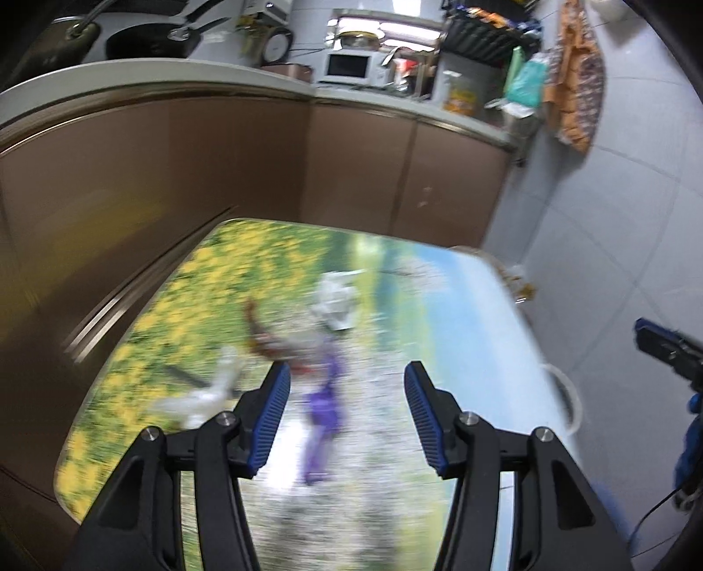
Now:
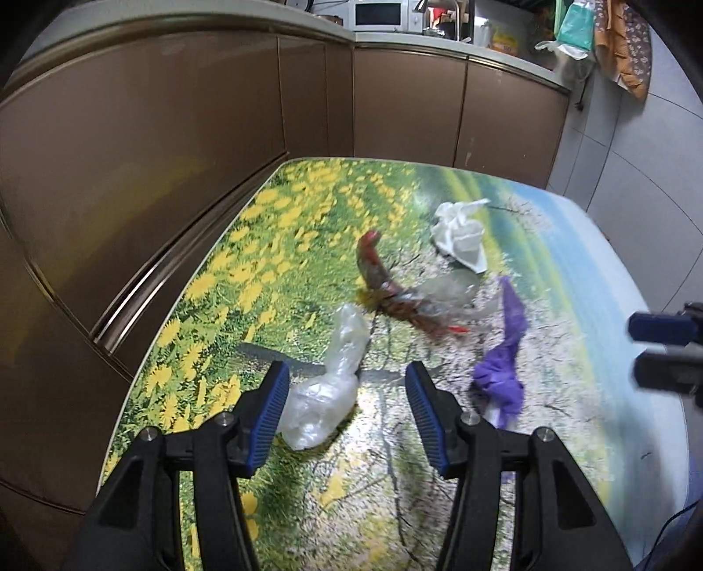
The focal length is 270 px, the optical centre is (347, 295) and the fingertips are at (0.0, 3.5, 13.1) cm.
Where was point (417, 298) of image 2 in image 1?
[281, 346]
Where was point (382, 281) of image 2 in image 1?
[256, 333]
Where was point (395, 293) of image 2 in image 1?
[266, 341]
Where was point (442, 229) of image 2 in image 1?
[318, 294]
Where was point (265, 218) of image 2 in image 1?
[199, 273]
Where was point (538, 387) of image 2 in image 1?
[367, 418]
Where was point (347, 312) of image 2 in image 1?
[229, 351]
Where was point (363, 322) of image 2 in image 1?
[239, 359]
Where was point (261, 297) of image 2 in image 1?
[186, 335]
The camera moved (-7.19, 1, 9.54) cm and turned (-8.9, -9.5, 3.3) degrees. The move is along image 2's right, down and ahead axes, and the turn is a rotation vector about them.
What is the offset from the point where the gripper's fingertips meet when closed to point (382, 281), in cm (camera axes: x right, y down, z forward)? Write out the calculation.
Same point in image 1: (256, 333)
Lens distortion: small
Without the rotation = (256, 333) rotated by (8.9, 9.5, -3.3) degrees = (305, 294)
Disparity in x = 305 - 382 = -77 px
Pixels from centre = 305 - 347 = -42 px
Depth = (focal length * move right - pixels from centre * move ahead) / disparity = (270 * (-7.19) - (-42) * 9.54) / (-77) = (-1941.3 - (-400.68)) / (-77) = -1540.62 / (-77) = 20.0 cm
Right of the camera = (x - centre x) * depth / focal length = (382 - 347) * 20.0 / 270 = 2.6 cm
Down from the camera = (y - centre y) * depth / focal length = (281 - 295) * 20.0 / 270 = -1.0 cm
Offset = (right, down, depth) - fingertips = (2.6, -1.0, 20.0) - (0.0, 3.5, 13.1) = (2.6, -4.5, 6.9) cm
Is that point where the fingertips would close? no
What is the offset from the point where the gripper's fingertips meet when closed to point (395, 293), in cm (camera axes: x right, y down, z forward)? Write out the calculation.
Same point in image 1: (266, 341)
Lens distortion: small
Without the rotation = (266, 341) rotated by (8.9, 9.5, -3.3) degrees = (315, 301)
Disparity in x = 315 - 395 = -80 px
Pixels from centre = 315 - 347 = -32 px
Depth = (focal length * move right - pixels from centre * move ahead) / disparity = (270 * (-7.19) - (-32) * 9.54) / (-80) = (-1941.3 - (-305.28)) / (-80) = -1636.02 / (-80) = 20.5 cm
Right of the camera = (x - centre x) * depth / focal length = (395 - 347) * 20.5 / 270 = 3.6 cm
Down from the camera = (y - centre y) * depth / focal length = (293 - 295) * 20.5 / 270 = -0.2 cm
Offset = (right, down, depth) - fingertips = (3.6, -0.2, 20.5) - (0.0, 3.5, 13.1) = (3.6, -3.7, 7.4) cm
Is that point where the fingertips would close? no
